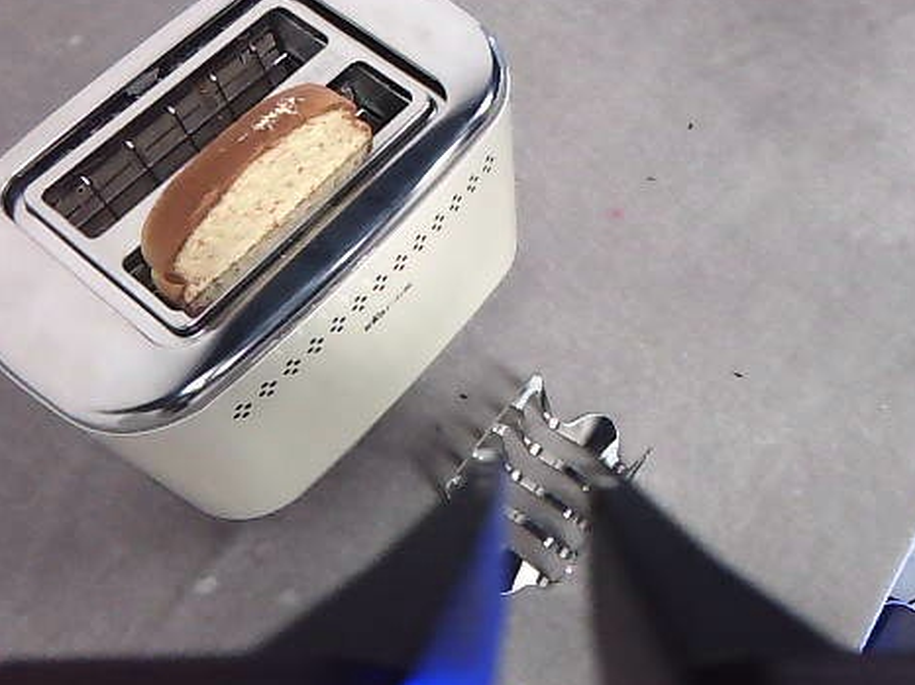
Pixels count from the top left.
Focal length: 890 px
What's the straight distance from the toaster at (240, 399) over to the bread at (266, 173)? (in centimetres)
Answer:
9.5
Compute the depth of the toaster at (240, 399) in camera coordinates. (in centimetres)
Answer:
36.9
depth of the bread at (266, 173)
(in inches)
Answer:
13.5
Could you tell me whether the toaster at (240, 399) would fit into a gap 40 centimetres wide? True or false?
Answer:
true
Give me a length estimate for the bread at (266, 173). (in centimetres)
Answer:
10.0
